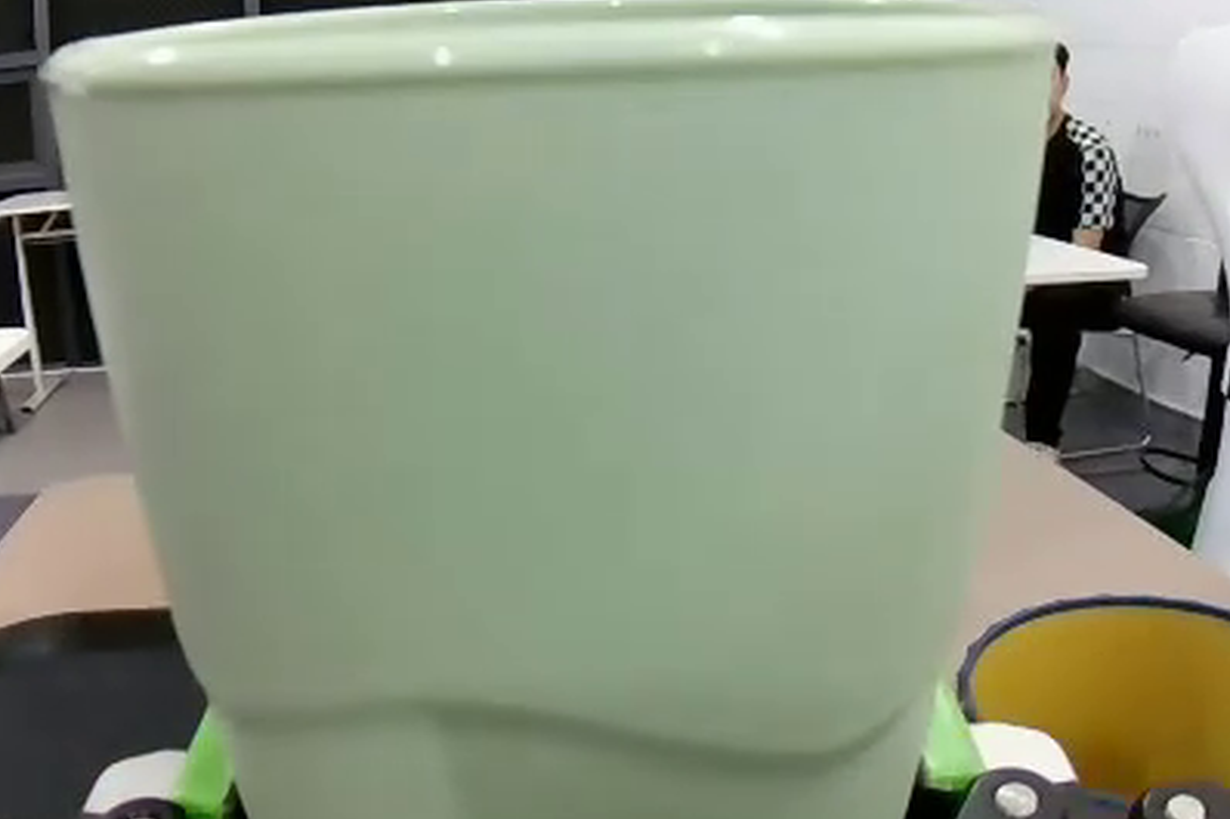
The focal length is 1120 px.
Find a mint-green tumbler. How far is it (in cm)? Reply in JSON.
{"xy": [557, 341], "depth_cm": 6.3}
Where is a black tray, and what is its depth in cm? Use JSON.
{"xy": [20, 718], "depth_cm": 37.3}
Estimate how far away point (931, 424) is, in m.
0.072
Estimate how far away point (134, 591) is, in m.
0.489
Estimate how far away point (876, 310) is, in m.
0.066
